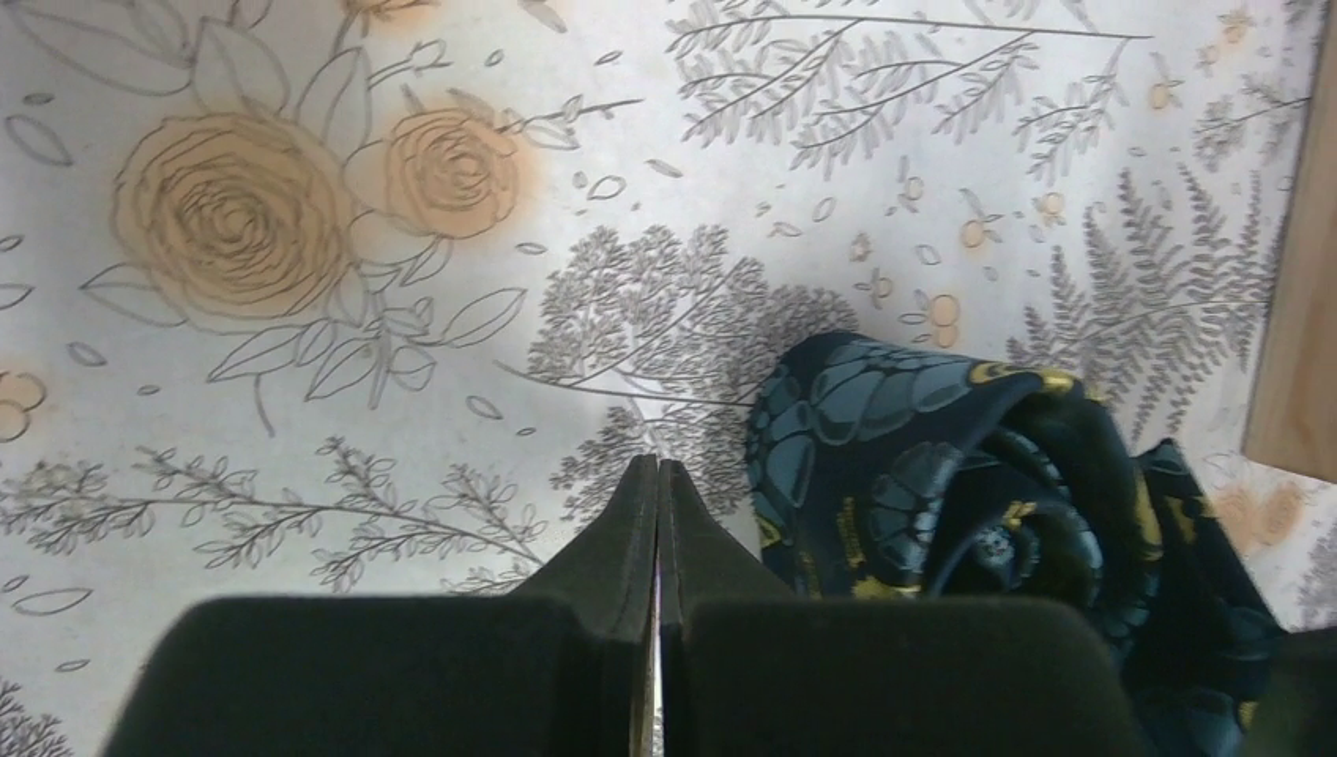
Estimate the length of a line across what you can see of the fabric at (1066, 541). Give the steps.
True size ≈ 13.9 cm
Edge pixels: (755, 404), (1279, 636)
Apparent size = sqrt((1279 - 755)^2 + (636 - 404)^2) = 573 px
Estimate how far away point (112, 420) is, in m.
0.126
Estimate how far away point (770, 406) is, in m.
0.173
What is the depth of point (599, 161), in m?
0.152
